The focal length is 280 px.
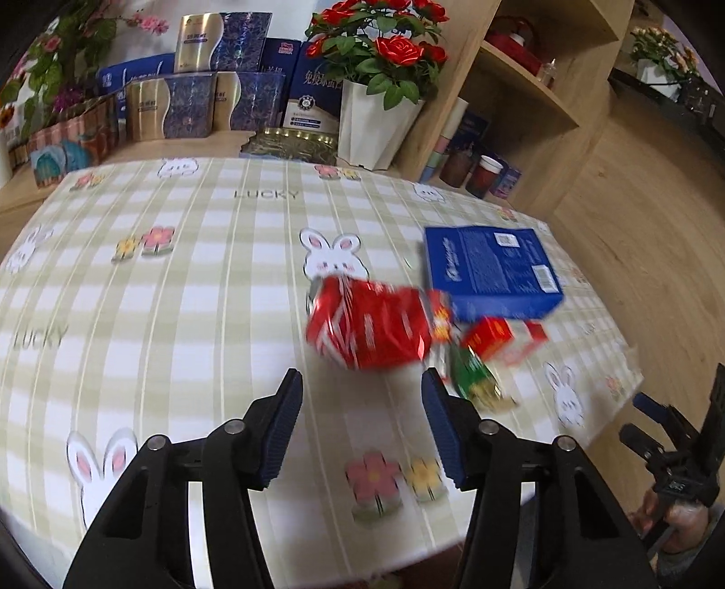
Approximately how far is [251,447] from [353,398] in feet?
0.48

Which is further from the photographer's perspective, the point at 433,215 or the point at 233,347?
the point at 433,215

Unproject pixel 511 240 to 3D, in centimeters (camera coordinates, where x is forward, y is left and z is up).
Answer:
(30.3, -18.3, 6.7)

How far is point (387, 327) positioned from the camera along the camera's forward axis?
0.21 m

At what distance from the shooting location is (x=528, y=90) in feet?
1.58

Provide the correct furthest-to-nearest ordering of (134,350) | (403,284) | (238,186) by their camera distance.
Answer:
(238,186) > (403,284) > (134,350)

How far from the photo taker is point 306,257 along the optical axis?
29.3 cm

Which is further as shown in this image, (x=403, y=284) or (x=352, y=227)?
(x=352, y=227)

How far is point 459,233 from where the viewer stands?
31.5 centimetres

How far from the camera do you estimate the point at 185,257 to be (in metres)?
0.24

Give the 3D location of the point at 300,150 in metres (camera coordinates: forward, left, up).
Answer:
(0.558, 0.138, 0.325)

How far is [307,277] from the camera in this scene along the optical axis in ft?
0.90

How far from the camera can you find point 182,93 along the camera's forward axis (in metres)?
0.40

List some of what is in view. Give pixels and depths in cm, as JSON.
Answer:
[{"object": "green-checked rabbit-print tablecloth", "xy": [190, 318], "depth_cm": 20.3}, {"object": "crumpled red foil wrapper", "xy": [369, 329], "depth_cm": 21.2}]

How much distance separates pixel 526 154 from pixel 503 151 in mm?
102

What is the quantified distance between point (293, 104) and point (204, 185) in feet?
1.44

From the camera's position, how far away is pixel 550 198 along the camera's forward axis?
0.68m

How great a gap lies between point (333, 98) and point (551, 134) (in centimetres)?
64.2
